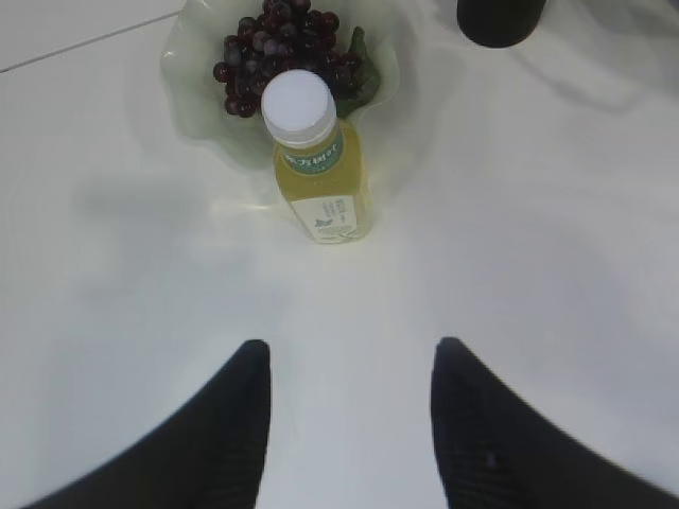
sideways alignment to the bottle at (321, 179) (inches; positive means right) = -0.6
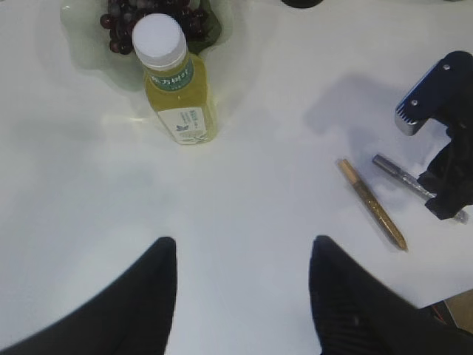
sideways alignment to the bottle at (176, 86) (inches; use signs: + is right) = -2.3
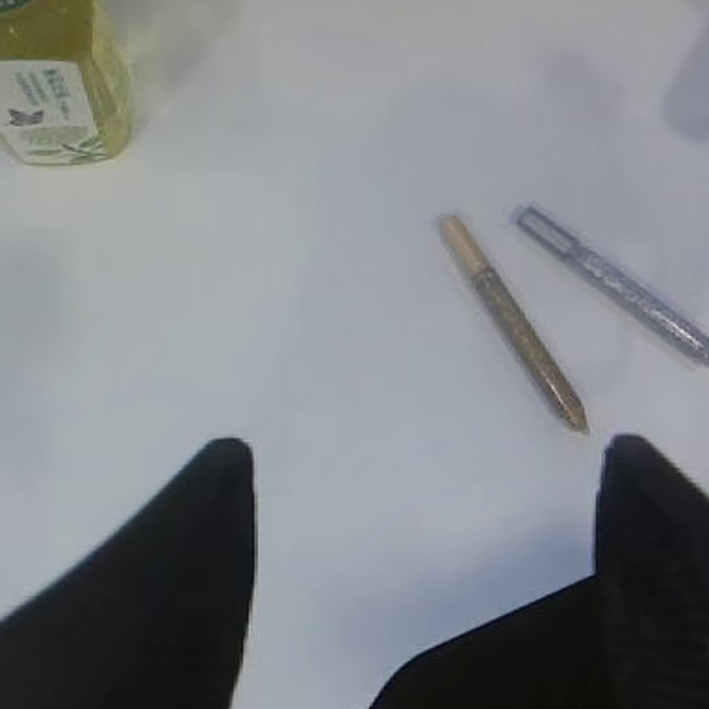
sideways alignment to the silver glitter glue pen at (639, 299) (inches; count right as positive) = +4.5
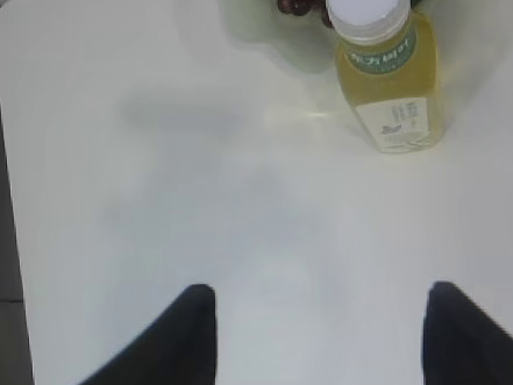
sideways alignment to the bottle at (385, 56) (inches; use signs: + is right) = +1.5
